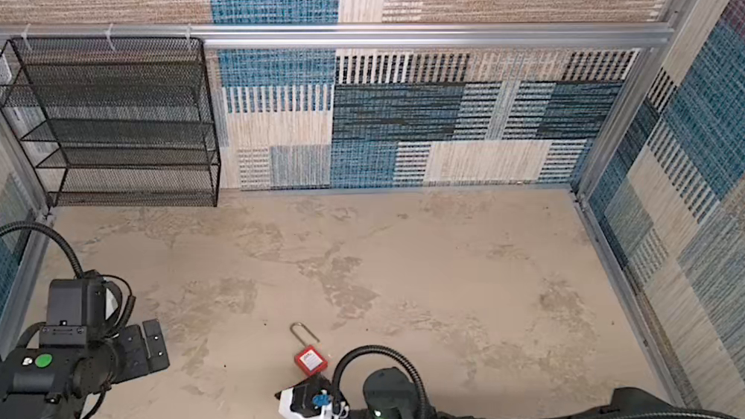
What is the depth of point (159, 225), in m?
1.183
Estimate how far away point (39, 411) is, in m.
0.501
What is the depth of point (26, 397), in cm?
50.9
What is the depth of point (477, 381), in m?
0.955
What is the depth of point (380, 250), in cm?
114.3
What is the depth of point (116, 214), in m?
1.202
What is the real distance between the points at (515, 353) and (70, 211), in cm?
92.4
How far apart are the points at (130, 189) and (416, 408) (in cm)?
84.7
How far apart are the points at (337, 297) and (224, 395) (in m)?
0.278
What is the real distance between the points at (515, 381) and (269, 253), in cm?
50.8
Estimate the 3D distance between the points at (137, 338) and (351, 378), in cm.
38.8
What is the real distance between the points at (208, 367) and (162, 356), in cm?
25.5
